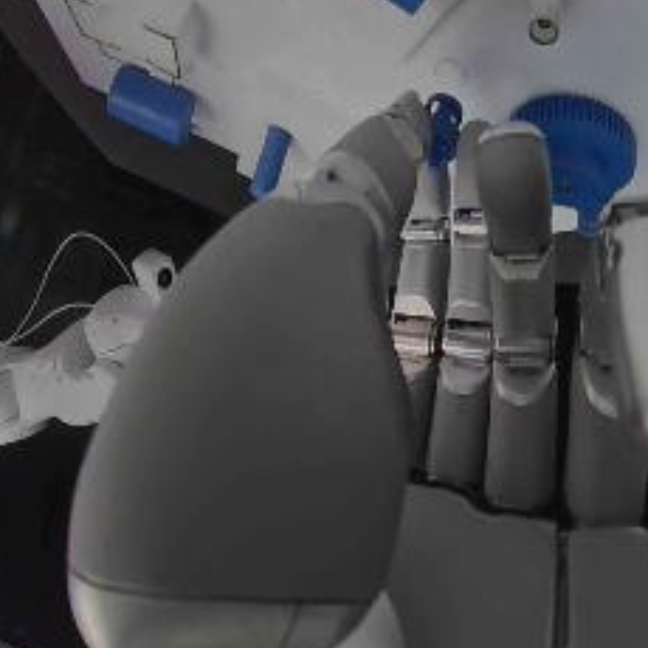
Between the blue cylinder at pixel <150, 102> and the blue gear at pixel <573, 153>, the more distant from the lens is the blue cylinder.
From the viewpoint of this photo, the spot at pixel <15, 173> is 102.6 cm away.
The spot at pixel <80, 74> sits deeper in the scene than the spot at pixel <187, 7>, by 12.7 cm.
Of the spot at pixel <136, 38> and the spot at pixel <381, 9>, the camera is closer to the spot at pixel <381, 9>.
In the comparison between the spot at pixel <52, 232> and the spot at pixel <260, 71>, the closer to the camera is the spot at pixel <260, 71>.
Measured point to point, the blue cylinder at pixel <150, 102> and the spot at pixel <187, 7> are 10.0 cm apart.
